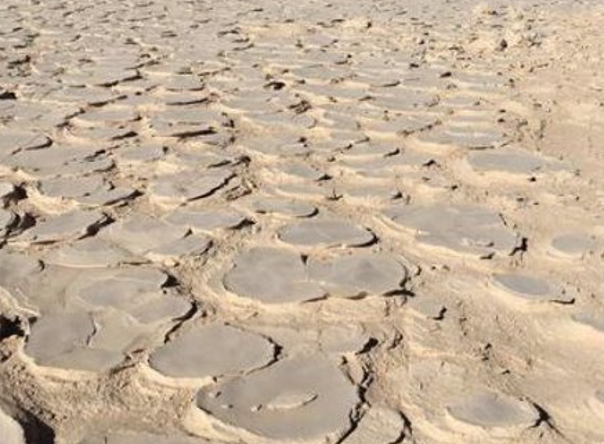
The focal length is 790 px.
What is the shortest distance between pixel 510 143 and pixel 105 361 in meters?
1.61

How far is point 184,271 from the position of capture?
5.19 feet

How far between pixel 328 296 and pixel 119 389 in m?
0.45

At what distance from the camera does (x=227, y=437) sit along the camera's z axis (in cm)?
107

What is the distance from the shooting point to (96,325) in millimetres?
1368

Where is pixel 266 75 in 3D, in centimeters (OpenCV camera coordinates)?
(-16, -65, 348)

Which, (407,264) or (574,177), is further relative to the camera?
(574,177)

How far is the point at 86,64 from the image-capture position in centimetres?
370

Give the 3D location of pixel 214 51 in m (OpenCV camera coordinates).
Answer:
(-0.45, -0.87, 4.07)

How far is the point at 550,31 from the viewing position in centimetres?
465

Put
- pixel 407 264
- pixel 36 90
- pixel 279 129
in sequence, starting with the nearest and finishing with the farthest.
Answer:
pixel 407 264
pixel 279 129
pixel 36 90

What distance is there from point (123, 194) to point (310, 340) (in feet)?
2.84

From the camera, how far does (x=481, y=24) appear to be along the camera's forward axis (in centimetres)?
494

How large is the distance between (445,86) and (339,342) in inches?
84.9

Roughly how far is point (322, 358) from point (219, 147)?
4.16 ft

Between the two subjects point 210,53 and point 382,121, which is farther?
point 210,53

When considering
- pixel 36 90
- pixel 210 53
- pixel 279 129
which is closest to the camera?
pixel 279 129

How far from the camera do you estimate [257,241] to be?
173 cm

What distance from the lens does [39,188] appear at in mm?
2034

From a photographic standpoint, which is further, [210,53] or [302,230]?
[210,53]

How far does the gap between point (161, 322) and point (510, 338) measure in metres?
0.60

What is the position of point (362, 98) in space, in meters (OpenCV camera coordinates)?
(0.24, -0.48, 3.06)

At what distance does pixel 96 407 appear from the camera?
115 cm
